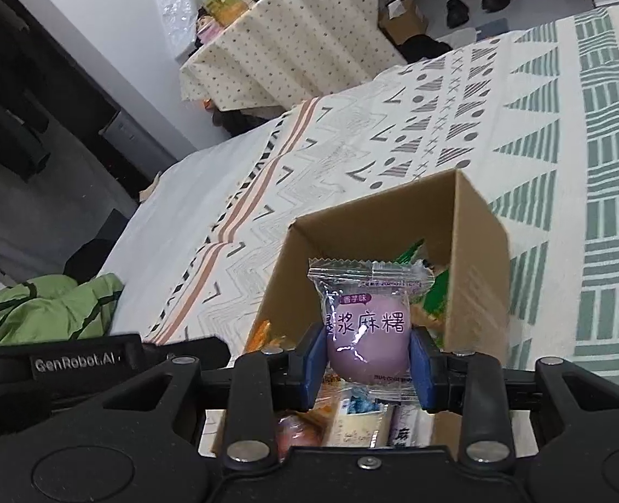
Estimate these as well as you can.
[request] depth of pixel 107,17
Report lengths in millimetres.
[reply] 1431 mm.
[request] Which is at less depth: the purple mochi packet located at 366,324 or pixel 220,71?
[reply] The purple mochi packet located at 366,324.
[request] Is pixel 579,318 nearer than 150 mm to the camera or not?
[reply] Nope.
